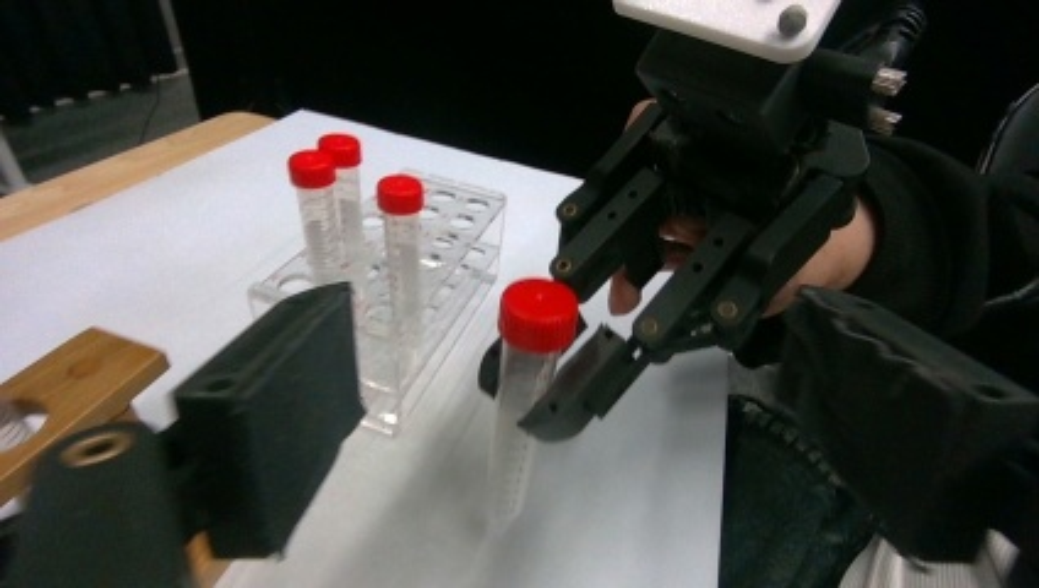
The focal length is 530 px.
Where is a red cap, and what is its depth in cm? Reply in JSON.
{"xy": [540, 300], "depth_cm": 14.3}
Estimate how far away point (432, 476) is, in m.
0.268
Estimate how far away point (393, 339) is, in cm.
24.5
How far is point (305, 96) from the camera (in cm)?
130.0
